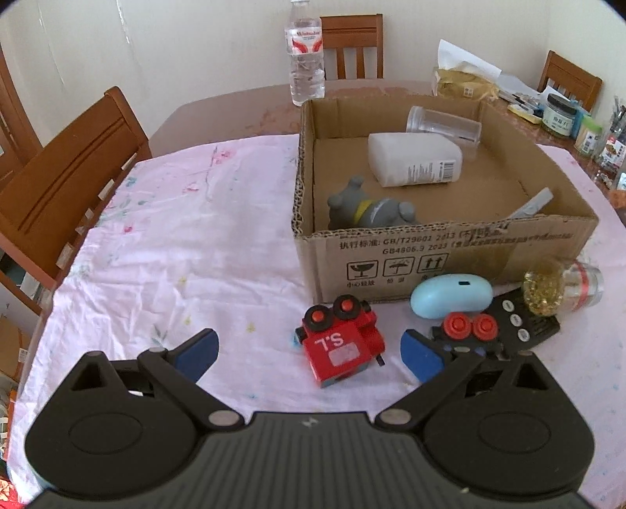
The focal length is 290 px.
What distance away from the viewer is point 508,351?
0.169 m

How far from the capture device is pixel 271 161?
0.354 meters

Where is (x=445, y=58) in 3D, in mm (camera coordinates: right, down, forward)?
(263, -396, 416)

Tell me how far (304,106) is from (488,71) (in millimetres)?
383

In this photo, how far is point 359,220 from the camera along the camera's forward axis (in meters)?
0.213

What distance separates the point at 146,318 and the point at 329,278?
0.163m

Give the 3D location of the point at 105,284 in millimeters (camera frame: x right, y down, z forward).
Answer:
(-217, 22, 253)

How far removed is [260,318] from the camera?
0.219m

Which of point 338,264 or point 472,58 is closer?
point 338,264

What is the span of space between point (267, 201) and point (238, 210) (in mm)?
33

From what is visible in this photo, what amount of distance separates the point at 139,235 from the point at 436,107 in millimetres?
402

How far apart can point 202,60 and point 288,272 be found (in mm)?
1271

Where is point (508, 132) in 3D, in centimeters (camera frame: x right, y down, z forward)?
(24.1, -15.9, 26.6)

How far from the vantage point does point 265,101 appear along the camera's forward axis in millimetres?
519

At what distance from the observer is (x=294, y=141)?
1.242 ft

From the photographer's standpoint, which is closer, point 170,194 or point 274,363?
point 274,363

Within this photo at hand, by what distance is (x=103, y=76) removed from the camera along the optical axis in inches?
37.40

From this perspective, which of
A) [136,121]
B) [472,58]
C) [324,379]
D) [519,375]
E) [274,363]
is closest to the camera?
[519,375]

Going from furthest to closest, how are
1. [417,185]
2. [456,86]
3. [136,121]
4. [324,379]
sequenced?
[136,121] → [456,86] → [417,185] → [324,379]

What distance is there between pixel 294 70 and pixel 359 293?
421mm

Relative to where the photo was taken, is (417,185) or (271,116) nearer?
(417,185)

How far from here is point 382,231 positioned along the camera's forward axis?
16.0 centimetres

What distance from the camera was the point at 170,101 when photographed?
1142 mm
